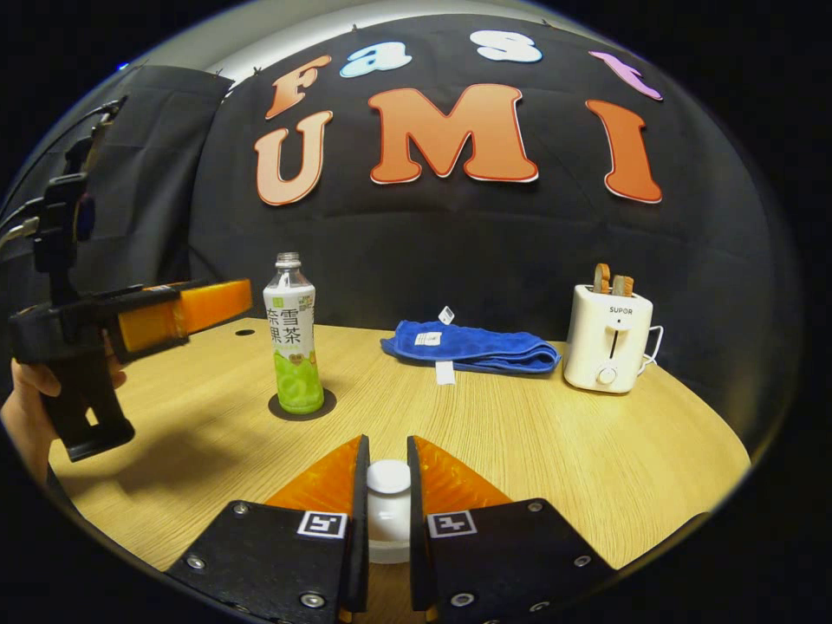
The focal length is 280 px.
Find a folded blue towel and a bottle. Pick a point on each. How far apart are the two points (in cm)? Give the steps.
Folded blue towel: pixel (473, 347), depth ≈ 47.4 cm
Bottle: pixel (290, 347), depth ≈ 29.6 cm
Gap across the image ≈ 26.3 cm
Depth gap = 47.4 - 29.6 = 17.8 cm
Distance = √(gap across the image² + depth gap²) = √(26.3² + 17.8²) = 31.8 cm
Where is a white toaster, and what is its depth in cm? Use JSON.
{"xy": [607, 342], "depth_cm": 28.7}
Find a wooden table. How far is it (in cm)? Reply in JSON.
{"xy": [564, 451], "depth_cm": 21.0}
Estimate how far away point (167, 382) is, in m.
0.373
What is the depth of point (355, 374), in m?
0.439
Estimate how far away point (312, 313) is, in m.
0.303
